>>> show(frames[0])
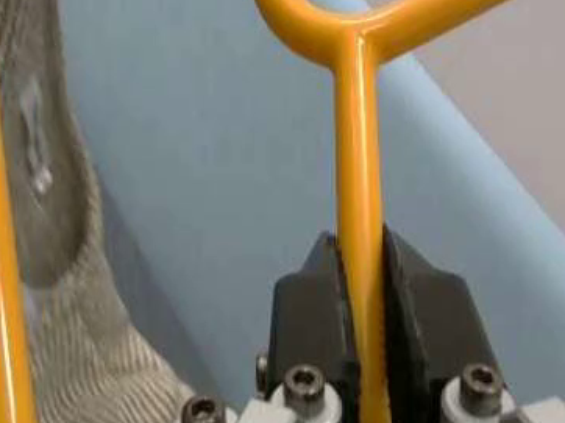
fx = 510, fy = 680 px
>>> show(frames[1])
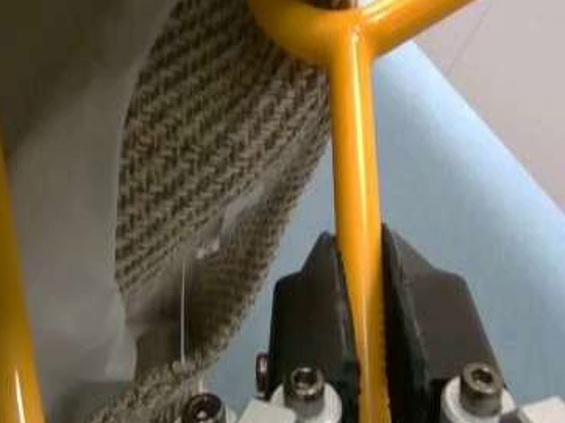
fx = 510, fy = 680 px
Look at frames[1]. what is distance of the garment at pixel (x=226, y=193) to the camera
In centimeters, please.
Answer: Around 17.5 cm.
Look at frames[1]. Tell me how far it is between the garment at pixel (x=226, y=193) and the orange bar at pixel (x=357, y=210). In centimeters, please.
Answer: About 6.2 cm, straight-line.
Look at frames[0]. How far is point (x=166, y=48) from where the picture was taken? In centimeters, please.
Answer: Looks like 75.3 cm.
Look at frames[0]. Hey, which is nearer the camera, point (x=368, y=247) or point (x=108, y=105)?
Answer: It's point (x=368, y=247).
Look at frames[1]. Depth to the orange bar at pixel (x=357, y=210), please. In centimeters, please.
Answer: The camera is 12.5 cm from the orange bar at pixel (x=357, y=210).
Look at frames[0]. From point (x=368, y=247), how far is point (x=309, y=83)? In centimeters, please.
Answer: About 52.8 cm, straight-line.
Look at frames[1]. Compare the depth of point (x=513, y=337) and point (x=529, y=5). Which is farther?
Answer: Point (x=529, y=5) sits farther back.
